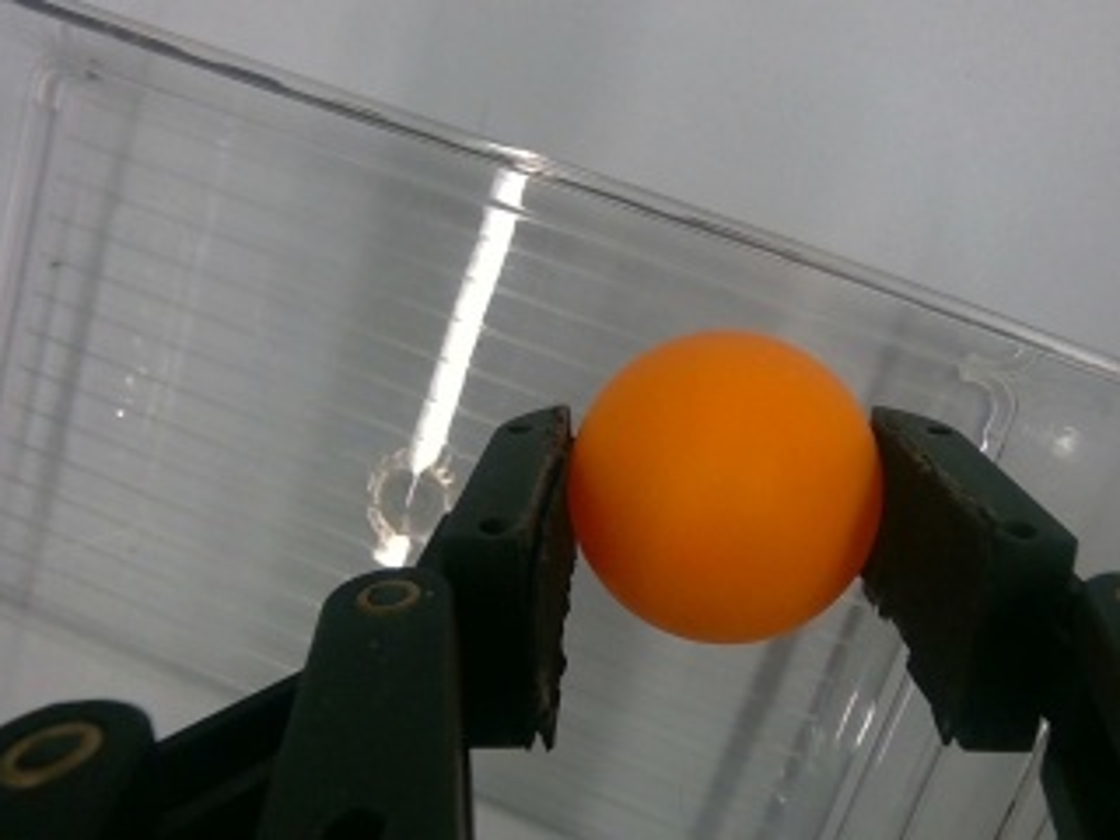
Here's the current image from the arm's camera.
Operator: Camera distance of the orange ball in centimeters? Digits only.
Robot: 7.7
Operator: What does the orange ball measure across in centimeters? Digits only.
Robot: 3.5
